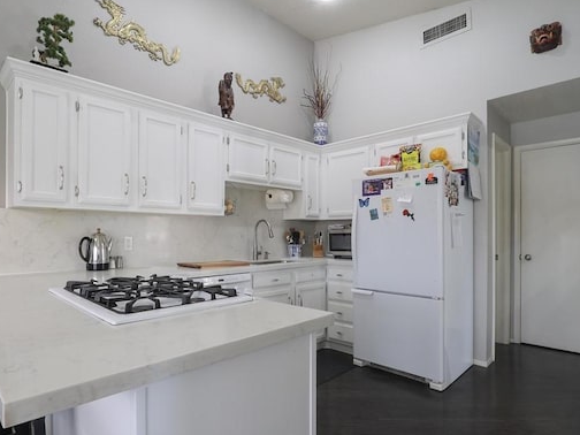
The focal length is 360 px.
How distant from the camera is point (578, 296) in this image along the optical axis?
12.6ft

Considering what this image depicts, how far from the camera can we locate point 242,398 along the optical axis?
905 mm

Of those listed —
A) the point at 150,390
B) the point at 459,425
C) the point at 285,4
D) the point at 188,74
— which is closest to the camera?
the point at 150,390

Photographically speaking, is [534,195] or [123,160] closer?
[123,160]

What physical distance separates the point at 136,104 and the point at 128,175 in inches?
20.9

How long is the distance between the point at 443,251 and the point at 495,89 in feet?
5.62

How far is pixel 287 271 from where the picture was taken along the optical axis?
3.31 m

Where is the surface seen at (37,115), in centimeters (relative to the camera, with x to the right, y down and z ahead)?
(-153, -62, 209)

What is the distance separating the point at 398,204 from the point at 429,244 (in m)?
0.40

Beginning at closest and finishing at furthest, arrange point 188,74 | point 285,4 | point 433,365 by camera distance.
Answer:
point 433,365 < point 188,74 < point 285,4

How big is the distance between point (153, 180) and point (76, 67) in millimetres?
988

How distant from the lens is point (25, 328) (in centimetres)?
88

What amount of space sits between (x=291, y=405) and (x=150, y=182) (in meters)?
2.07

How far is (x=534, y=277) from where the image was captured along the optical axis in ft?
13.4

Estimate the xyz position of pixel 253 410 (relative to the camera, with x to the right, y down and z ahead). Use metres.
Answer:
(-0.10, 0.50, 0.93)

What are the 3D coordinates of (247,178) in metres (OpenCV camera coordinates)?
(-0.40, -0.36, 3.36)

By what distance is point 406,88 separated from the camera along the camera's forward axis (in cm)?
401

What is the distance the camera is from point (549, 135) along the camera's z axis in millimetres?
4057

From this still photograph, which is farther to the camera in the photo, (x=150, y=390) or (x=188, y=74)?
(x=188, y=74)

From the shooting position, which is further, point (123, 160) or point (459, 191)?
point (459, 191)

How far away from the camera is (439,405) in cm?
254

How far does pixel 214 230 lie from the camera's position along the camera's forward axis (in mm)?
3449

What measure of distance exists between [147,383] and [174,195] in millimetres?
2279
